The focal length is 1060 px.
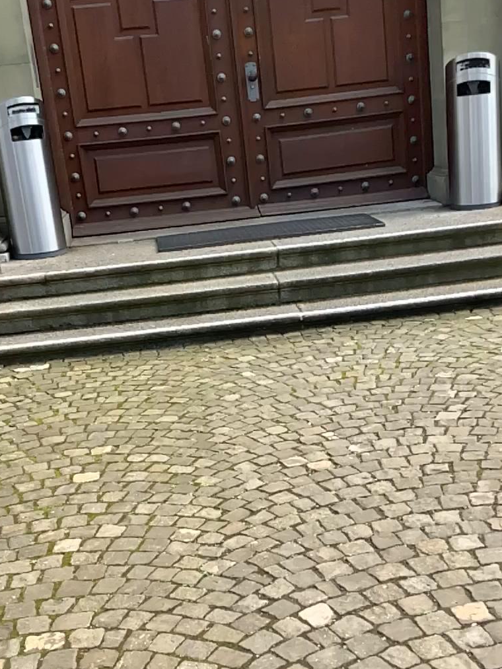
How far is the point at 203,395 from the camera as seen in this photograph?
16.4 feet

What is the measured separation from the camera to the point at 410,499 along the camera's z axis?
352cm

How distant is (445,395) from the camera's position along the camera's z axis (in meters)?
4.56

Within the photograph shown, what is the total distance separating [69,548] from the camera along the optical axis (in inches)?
134

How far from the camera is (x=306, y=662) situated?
259cm

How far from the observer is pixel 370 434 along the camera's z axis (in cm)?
418

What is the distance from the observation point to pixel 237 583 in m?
3.06
